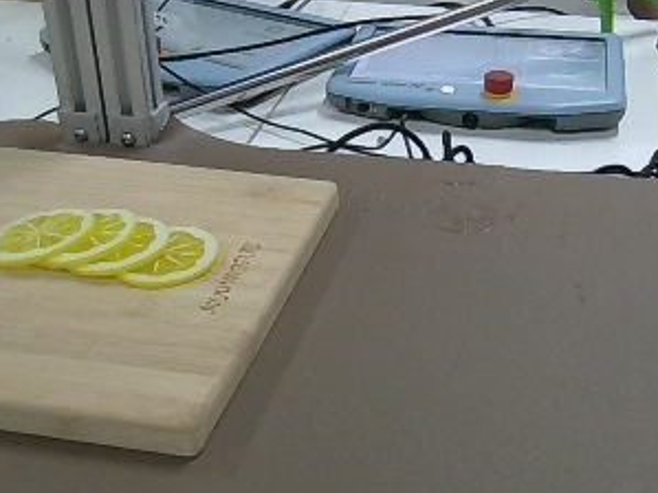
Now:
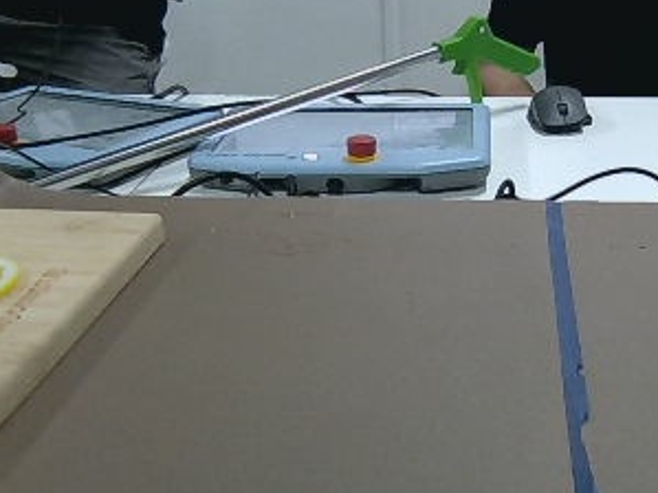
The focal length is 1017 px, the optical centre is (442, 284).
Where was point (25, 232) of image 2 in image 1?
[214, 197]
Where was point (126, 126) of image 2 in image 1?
[264, 42]
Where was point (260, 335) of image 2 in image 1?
[443, 327]
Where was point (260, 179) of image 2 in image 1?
[400, 111]
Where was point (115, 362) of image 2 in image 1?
[313, 347]
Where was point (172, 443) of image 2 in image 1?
[378, 443]
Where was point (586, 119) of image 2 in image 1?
out of view
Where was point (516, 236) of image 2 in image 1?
out of view
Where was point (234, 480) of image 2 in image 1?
[440, 490]
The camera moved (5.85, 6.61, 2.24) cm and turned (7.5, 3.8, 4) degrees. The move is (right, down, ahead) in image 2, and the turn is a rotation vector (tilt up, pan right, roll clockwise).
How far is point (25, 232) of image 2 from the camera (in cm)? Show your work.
In image 1: (214, 197)
Lens distortion: small
Without the rotation = (214, 197) rotated by (-7.5, -3.8, -4) degrees = (141, 349)
Disparity in y = 349 - 232 = 117 px
Pixels from centre = 349 - 284 = 65 px
Depth = (focal length × move down - pixels from centre × move ahead) / disparity = (1017 × 6.61 - 65 × 2.24) / 117 = (6722.37 - 145.6) / 117 = 6576.77 / 117 = 56.2 cm
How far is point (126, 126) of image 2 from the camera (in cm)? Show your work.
In image 1: (264, 42)
Lens distortion: small
Without the rotation = (264, 42) rotated by (-7.5, -3.8, -4) degrees = (186, 192)
Disparity in y = 192 - 126 = 66 px
Pixels from centre = 192 - 284 = -92 px
Depth = (focal length × move down - pixels from centre × move ahead) / disparity = (1017 × 6.61 - (-92) × 2.24) / 66 = (6722.37 - (-206.08)) / 66 = 6928.45 / 66 = 105.0 cm
